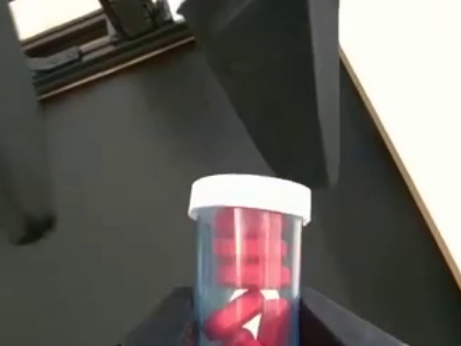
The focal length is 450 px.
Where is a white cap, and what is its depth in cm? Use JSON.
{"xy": [221, 190], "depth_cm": 9.1}
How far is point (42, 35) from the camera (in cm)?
50.3
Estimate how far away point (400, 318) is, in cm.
28.5
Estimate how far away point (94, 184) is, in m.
0.405
